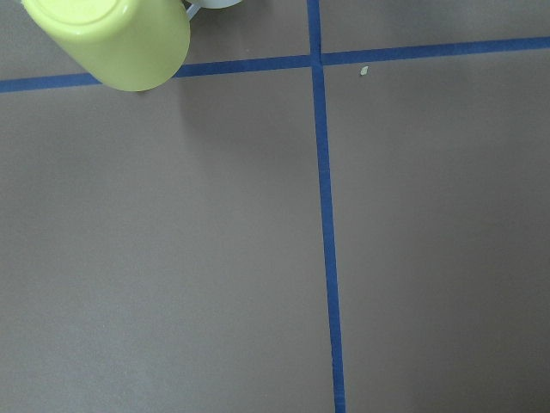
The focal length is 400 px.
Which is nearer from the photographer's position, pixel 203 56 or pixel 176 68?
pixel 176 68

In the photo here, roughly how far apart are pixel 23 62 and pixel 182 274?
0.223 m

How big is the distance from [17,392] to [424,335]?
37.9cm

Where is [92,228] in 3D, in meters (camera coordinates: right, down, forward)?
(-0.161, 0.017, 0.351)

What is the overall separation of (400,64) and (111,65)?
23.3 cm

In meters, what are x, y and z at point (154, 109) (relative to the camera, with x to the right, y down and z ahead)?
(-0.103, -0.084, 0.340)

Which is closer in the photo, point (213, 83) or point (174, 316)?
point (213, 83)

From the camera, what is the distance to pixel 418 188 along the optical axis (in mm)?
350

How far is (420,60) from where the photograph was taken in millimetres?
338

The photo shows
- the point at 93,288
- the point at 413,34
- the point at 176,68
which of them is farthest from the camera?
the point at 93,288

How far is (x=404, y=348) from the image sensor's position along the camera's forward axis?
1.205 ft

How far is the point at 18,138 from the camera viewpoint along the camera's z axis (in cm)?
34.1

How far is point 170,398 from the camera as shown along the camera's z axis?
1.215 feet

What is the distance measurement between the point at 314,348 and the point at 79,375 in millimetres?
218

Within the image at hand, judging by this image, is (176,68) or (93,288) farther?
(93,288)

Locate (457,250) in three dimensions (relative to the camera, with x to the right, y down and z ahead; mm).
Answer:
(163, 37, 357)

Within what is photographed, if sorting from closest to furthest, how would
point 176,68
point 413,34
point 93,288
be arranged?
point 176,68, point 413,34, point 93,288

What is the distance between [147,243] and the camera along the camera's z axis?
35.3 centimetres

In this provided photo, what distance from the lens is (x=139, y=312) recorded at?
36.0cm

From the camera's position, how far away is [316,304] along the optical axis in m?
0.361

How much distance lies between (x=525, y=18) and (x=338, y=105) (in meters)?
0.173

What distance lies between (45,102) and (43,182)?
0.068 metres

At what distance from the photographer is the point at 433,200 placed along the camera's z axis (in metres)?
0.352
